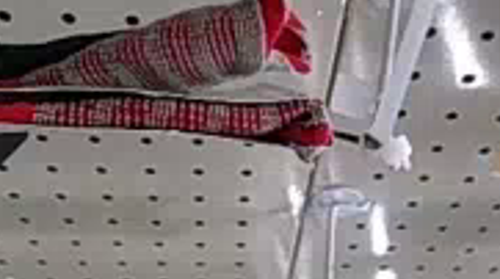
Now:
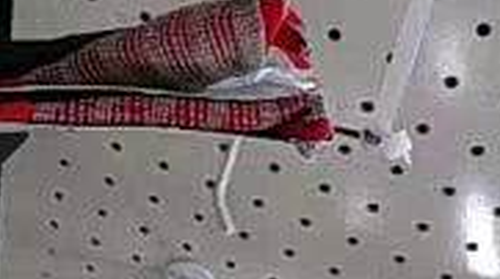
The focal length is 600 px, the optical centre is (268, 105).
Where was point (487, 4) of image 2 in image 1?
out of view
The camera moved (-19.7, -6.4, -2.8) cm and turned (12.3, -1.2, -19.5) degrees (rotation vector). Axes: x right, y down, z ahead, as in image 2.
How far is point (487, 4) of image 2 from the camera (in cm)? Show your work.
Match in image 1: out of view, so can't triangulate
Depth ≈ 25.2 cm
